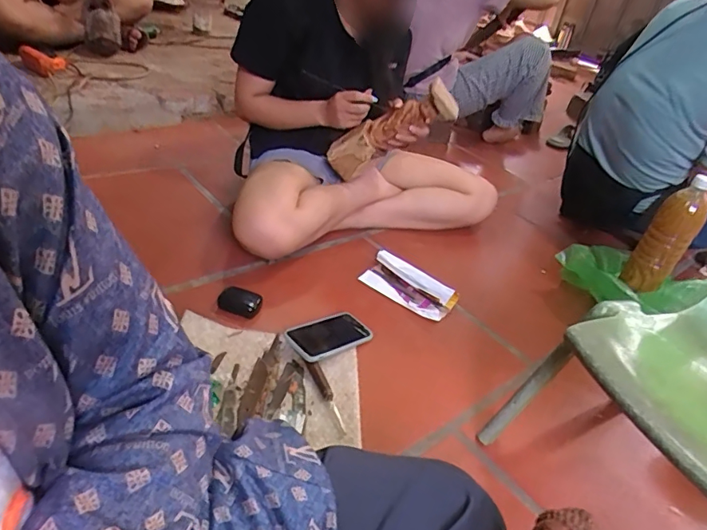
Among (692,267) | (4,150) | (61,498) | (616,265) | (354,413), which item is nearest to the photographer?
(4,150)

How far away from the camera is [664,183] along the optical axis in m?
1.09

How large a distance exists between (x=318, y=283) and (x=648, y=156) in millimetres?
781

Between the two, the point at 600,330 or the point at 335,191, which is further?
the point at 335,191

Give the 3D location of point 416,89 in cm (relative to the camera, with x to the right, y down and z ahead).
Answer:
(20.6, -56.9, 158.5)

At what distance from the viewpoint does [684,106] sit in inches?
38.86

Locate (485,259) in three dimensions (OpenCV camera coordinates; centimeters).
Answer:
(31.9, -1.3, 117.9)

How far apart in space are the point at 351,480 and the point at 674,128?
3.319 feet

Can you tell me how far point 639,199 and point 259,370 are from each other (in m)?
0.97

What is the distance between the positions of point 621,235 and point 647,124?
1.034 ft

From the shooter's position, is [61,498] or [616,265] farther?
[616,265]

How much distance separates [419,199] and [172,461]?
1.03 metres

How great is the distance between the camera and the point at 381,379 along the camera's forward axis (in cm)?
91.5

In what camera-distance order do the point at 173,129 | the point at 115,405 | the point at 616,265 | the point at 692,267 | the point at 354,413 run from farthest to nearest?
the point at 173,129 > the point at 692,267 > the point at 616,265 > the point at 354,413 > the point at 115,405

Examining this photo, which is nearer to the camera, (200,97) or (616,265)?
(616,265)

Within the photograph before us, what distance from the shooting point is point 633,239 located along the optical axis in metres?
1.26

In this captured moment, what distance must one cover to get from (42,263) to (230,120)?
4.893 feet

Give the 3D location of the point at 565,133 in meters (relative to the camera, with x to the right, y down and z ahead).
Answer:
(0.887, -0.550, 2.044)

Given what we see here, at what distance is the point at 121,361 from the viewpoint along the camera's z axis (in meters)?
0.26

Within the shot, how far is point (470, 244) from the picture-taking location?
4.021 ft

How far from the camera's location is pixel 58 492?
0.777 feet

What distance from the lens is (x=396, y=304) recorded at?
0.99m

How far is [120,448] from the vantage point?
0.846 ft
